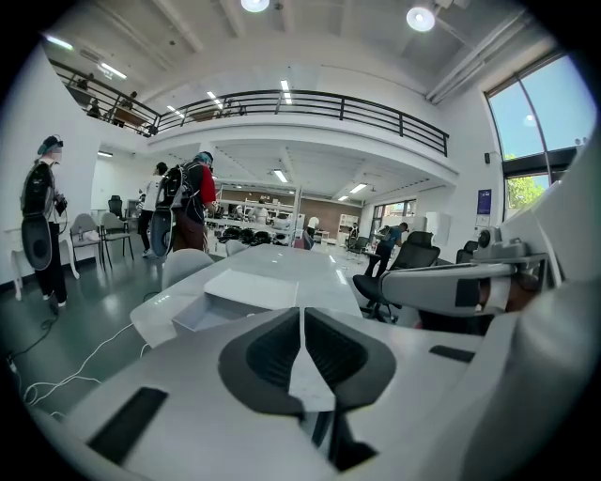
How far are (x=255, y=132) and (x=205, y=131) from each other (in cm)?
121.6

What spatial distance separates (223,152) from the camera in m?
3.145

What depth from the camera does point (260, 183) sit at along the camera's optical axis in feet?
8.391

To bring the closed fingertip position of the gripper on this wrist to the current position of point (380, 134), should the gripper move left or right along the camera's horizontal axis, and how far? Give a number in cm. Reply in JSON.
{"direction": "right", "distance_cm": 142.4}

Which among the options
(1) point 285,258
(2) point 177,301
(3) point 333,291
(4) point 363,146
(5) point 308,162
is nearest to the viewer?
(2) point 177,301

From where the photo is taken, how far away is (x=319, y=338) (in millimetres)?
80

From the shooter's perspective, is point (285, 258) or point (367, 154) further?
point (367, 154)

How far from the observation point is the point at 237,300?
0.313m

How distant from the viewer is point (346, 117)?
85.02 inches

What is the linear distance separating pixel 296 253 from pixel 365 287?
75.7 cm

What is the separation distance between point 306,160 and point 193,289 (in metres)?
3.726

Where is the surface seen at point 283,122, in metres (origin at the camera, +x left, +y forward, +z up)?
(0.304, 2.049, 2.055)

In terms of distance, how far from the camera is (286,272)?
0.719 meters

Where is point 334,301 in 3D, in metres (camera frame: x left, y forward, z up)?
(-0.129, 0.501, -0.230)

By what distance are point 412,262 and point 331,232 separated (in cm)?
388.6

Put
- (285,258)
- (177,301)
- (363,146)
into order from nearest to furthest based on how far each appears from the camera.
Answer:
1. (177,301)
2. (285,258)
3. (363,146)

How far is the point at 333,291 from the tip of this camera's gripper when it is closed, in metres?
0.510

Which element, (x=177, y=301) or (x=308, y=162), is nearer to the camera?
(x=177, y=301)

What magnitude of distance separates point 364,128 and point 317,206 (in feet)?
10.277

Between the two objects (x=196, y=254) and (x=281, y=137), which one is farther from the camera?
(x=281, y=137)

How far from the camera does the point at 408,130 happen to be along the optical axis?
2111 mm

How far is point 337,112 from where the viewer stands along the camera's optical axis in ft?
7.075

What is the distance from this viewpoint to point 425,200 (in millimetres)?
2988

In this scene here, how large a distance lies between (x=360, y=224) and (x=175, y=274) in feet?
17.767

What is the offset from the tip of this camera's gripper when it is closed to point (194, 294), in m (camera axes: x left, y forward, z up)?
(0.352, 0.272, -0.124)

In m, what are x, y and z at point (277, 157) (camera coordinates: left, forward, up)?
(0.589, 3.298, 2.118)

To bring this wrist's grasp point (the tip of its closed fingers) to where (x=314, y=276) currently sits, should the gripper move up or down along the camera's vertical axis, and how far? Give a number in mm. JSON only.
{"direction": "down", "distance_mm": 136}
